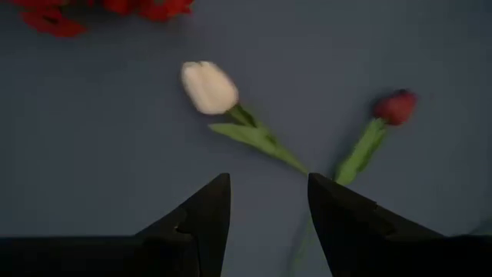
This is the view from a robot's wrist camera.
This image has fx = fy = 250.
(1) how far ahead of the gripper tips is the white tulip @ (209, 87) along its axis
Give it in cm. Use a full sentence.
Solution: Along the tool axis, the white tulip @ (209, 87) sits beyond the tool tip by 10.0cm.
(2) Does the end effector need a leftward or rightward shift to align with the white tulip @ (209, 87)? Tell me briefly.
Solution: Measured against the claw, the white tulip @ (209, 87) lies left.
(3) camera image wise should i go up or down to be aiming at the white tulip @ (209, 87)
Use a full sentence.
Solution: To be aimed dead at the white tulip @ (209, 87), I should move in my camera view up.
